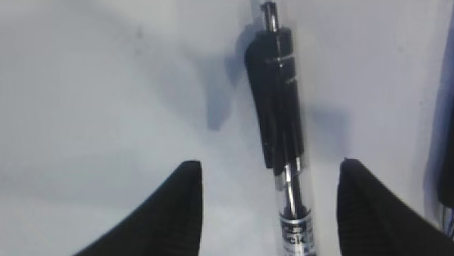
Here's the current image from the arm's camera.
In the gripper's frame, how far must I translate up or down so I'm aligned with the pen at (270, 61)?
Up by 1.3 inches.
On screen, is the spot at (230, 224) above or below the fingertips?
Below.
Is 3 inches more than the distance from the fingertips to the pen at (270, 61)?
Yes.
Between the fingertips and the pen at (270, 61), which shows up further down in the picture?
The fingertips.
